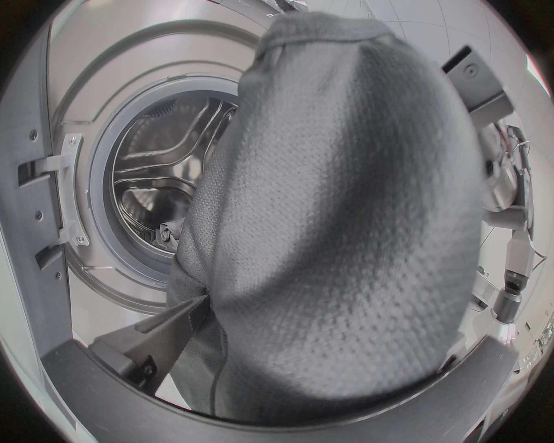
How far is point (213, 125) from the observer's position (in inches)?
14.67

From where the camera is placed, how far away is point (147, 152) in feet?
0.967

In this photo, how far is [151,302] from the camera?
187 millimetres

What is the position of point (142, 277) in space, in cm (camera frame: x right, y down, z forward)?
(-19.9, 8.3, 16.9)

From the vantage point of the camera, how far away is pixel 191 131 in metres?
0.341

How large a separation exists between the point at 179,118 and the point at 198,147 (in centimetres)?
10.0

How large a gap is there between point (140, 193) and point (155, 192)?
4.9 cm

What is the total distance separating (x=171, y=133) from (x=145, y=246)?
30.4 cm

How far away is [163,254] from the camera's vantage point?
0.235m

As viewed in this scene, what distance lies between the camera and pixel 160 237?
1.006ft

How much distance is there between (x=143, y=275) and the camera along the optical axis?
0.170 metres

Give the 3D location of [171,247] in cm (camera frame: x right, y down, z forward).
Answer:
(-24.6, 6.1, 30.7)

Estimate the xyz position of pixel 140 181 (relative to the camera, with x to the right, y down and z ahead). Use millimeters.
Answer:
(-376, -109, 319)

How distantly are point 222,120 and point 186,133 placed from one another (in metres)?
0.113

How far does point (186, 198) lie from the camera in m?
0.420

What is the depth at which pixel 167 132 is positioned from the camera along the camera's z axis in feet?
1.010
